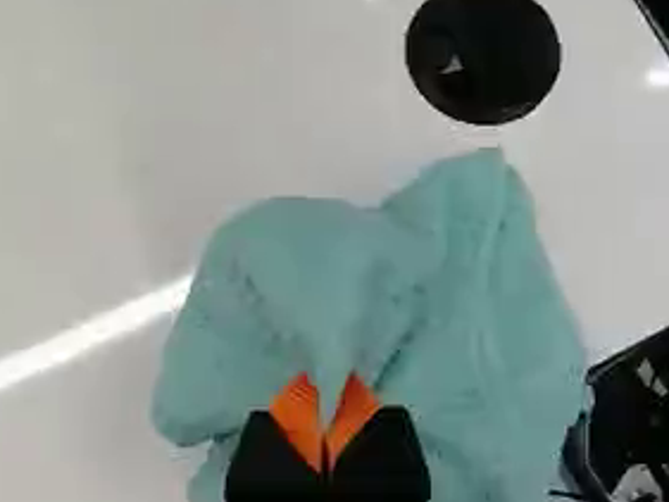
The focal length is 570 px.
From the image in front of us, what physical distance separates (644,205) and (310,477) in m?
0.28

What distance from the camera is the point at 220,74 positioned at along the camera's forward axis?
13.31 inches

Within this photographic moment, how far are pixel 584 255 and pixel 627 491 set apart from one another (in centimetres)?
79.2

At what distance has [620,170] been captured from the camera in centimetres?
32.6

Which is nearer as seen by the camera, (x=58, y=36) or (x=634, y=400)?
(x=58, y=36)

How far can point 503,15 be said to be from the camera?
1.136ft

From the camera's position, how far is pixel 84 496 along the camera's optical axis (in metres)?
0.29

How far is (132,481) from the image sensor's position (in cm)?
28.7

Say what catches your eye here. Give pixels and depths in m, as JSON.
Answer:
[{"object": "overhanging green towel", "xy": [474, 319], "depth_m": 0.182}]

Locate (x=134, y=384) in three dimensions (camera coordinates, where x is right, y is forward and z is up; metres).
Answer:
(-0.106, 0.298, -0.071)

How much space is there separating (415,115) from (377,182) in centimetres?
4.6

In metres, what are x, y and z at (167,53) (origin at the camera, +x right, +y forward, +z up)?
(-0.097, 0.341, 0.114)

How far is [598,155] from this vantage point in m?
0.33

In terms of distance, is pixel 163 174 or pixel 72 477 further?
pixel 163 174

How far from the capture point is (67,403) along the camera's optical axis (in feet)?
0.97

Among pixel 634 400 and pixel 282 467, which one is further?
pixel 634 400

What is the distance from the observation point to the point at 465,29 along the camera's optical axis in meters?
0.34

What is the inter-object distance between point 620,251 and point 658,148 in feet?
0.21
